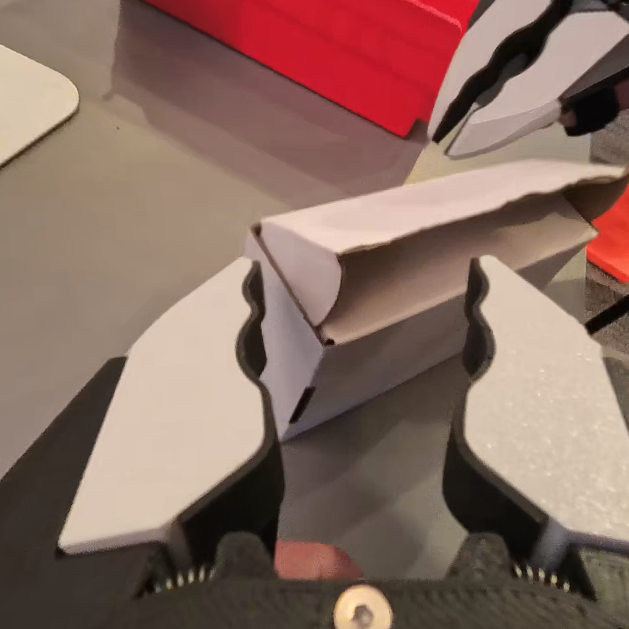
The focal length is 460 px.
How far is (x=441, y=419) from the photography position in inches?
9.95

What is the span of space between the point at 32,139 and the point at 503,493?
1.052 feet

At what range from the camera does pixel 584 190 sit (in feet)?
0.63

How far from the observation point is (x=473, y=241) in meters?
0.16

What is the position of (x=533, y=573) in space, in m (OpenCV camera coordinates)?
(0.032, 0.037, 0.064)

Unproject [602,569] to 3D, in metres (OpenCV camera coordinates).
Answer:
(0.036, 0.031, 0.054)

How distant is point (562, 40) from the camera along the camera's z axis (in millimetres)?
195

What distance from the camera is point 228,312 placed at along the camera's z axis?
104 mm

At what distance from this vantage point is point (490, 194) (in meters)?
0.15

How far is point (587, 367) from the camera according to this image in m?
0.08

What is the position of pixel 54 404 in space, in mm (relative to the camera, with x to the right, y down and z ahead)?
(-111, 38, 220)

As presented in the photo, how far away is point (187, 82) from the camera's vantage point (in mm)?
351

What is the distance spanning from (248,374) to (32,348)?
182 mm

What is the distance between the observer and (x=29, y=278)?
247 mm
